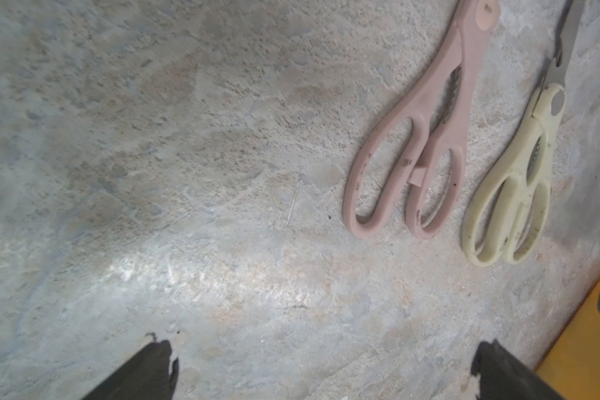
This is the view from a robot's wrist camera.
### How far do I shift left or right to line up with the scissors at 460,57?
right 67 mm

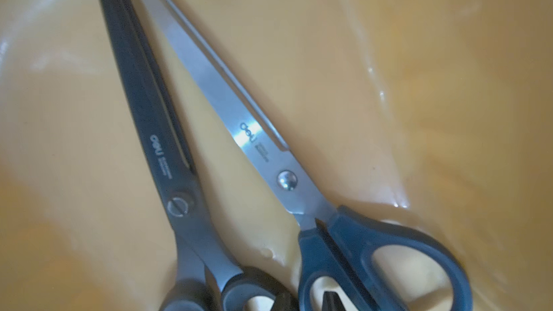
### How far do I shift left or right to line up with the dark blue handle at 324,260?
right 5 mm

